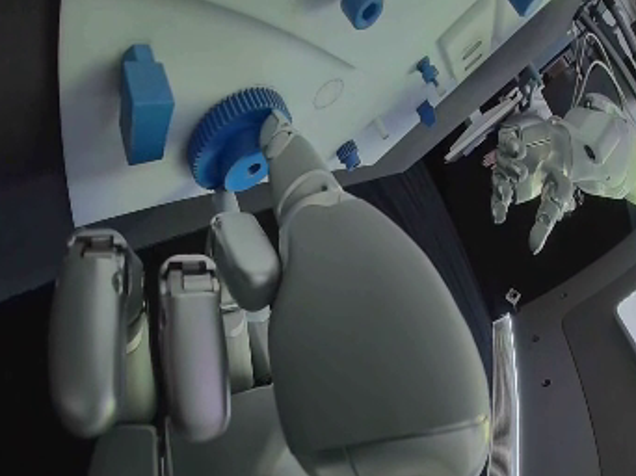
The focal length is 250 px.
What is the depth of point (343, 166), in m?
0.296
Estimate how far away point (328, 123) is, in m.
0.184
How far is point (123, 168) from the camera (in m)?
0.101
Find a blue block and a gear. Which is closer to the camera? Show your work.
Blue block: at (145, 101), depth ≈ 5.6 cm
Gear: at (238, 138), depth ≈ 11.4 cm
Depths: 5.6 < 11.4
Closer to the camera: blue block
